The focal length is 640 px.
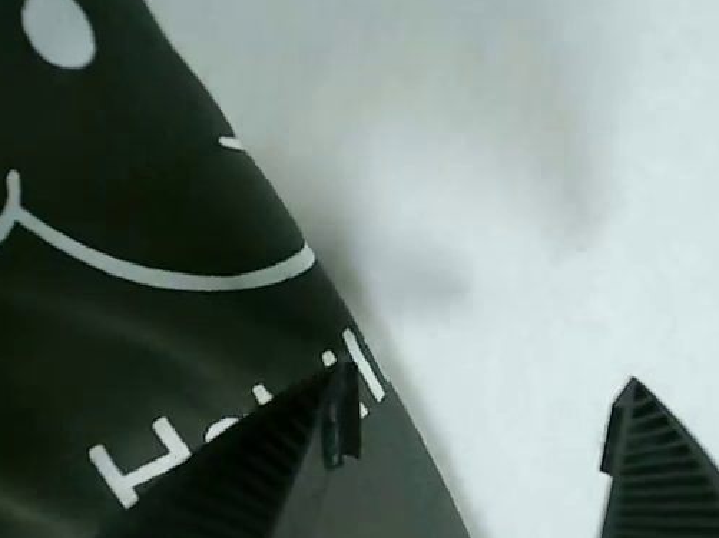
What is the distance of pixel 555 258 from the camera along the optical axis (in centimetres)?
14.8

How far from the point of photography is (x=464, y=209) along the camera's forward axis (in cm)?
14.3

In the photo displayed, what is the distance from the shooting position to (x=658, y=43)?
0.446 feet

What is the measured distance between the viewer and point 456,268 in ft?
0.481

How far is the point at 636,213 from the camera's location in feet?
0.481

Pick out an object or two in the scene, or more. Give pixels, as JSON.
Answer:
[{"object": "black shirt", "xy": [95, 236]}]

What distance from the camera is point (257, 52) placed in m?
0.129

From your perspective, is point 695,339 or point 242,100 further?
point 695,339

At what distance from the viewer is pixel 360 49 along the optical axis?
13.1cm

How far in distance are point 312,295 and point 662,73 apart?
3.51 inches

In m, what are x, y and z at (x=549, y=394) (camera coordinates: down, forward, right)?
(0.032, 0.159, 0.048)

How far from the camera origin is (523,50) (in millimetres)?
133

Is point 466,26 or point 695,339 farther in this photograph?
point 695,339

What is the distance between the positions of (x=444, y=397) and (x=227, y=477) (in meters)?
0.072

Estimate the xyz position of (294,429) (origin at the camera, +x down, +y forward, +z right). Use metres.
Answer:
(0.028, 0.110, -0.011)

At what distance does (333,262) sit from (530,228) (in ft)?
0.149

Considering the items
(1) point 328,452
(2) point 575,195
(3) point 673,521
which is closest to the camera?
(3) point 673,521

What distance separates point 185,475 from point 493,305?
8.1cm
